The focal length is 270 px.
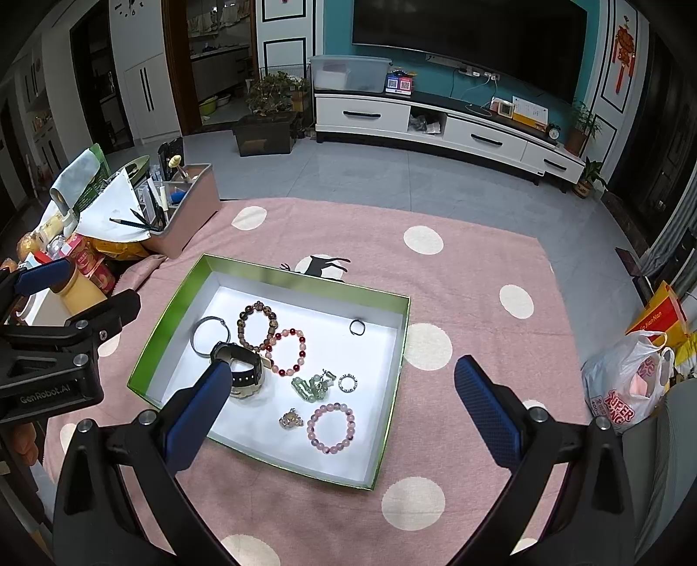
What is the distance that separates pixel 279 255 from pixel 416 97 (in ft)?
5.21

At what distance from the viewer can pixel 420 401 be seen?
0.946 ft

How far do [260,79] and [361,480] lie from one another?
2.20m

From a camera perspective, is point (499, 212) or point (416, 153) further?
point (416, 153)

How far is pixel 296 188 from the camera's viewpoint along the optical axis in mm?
1326

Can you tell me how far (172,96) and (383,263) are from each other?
103.86 inches

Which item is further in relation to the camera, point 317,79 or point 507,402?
point 317,79

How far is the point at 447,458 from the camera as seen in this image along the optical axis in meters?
0.24

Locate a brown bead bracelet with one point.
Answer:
(257, 327)

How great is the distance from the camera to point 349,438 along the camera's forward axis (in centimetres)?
25.8

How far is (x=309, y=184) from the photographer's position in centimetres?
135.2

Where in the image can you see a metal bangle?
(210, 334)

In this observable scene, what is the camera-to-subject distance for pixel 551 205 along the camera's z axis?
4.621 ft

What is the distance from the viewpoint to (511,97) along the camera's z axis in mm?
1315

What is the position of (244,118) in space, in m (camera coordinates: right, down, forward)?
(-0.698, -1.140, 1.511)

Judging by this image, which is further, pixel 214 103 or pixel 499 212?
pixel 214 103

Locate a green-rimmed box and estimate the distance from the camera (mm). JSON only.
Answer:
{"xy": [394, 383], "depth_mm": 239}

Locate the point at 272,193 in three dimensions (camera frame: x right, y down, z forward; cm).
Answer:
(-37.0, -45.6, 129.6)

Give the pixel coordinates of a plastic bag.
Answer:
(627, 383)

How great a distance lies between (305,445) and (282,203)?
42.3 centimetres

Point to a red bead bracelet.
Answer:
(289, 351)

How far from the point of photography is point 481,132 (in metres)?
1.37

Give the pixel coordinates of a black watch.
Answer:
(244, 366)
